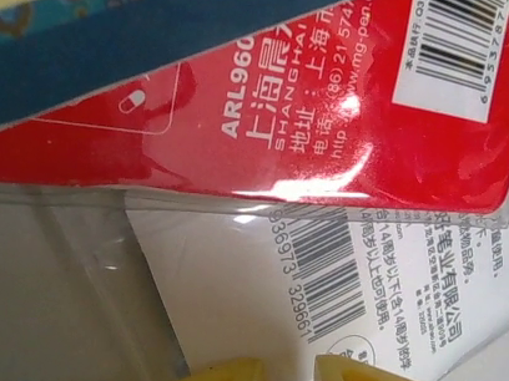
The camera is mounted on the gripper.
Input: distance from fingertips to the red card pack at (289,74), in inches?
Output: The red card pack at (289,74) is 2.3 inches away.
